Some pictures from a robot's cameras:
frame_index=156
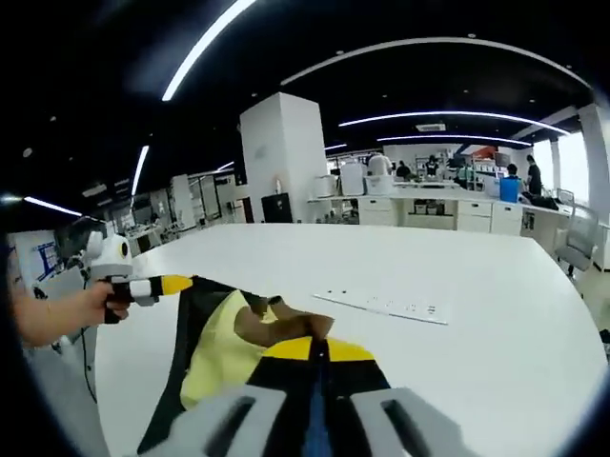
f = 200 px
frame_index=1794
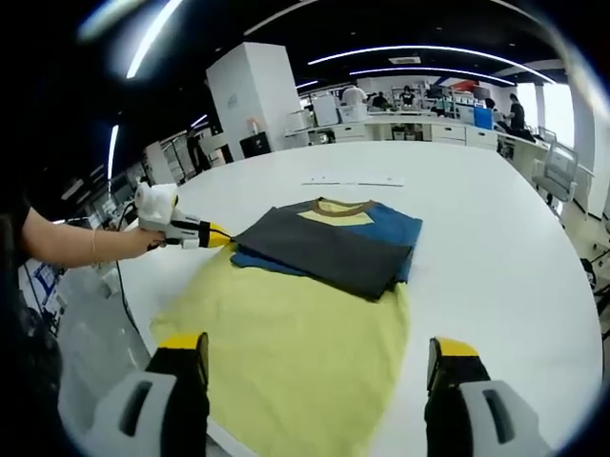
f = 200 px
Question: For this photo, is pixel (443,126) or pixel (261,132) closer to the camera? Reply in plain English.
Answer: Pixel (443,126) is in front.

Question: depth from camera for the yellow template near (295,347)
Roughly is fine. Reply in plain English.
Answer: About 0.2 m from the camera.

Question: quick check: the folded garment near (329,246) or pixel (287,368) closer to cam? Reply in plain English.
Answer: That would be pixel (287,368).

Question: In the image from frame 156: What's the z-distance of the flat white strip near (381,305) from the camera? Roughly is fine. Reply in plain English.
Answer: Depth: 0.4 m.

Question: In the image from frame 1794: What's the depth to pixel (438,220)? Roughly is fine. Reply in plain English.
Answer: Depth: 0.3 m.

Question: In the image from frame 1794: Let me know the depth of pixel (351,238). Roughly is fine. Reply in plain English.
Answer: Depth: 0.3 m.

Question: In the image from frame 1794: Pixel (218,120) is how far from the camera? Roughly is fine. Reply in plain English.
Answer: About 2.6 m.

